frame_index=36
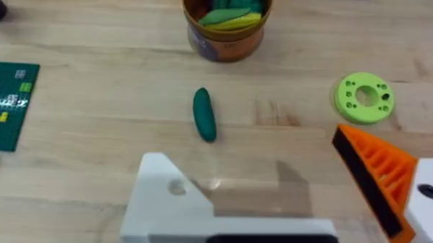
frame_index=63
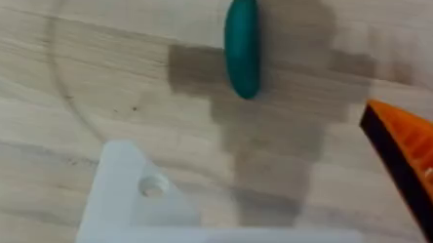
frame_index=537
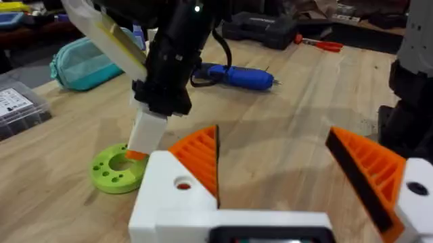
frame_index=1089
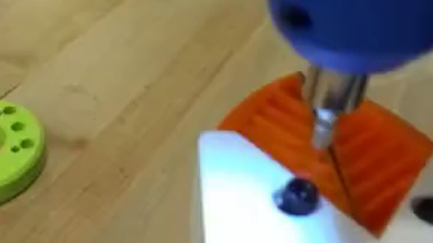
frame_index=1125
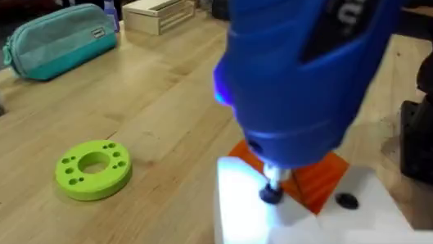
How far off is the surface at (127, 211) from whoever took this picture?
330 mm
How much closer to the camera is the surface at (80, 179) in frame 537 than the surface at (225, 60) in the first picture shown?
110 mm
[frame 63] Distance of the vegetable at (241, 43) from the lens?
300 mm
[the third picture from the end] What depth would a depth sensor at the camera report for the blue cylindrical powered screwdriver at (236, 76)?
572 mm
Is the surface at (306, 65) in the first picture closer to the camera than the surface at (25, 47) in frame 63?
no
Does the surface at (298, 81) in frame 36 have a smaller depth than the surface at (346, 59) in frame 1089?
no
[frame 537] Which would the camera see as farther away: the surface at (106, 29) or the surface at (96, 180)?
the surface at (96, 180)
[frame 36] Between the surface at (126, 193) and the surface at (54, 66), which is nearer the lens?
the surface at (126, 193)
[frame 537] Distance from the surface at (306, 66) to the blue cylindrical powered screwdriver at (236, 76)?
252 mm
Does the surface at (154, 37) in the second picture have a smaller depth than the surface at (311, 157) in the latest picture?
no
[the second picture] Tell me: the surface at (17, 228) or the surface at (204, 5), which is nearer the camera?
the surface at (204, 5)
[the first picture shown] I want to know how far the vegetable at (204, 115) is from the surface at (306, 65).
209 mm
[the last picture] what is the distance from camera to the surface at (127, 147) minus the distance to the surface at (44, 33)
-118 mm
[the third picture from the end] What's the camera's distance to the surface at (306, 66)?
701 mm
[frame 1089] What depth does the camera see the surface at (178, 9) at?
542 mm
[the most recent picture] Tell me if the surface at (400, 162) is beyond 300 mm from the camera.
yes
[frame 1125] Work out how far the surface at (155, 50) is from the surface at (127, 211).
439 mm
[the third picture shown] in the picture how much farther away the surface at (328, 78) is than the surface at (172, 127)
187 mm
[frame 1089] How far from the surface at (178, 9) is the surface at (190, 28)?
37 mm
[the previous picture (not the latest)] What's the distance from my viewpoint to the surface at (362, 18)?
81 mm
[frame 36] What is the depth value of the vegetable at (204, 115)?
411 mm
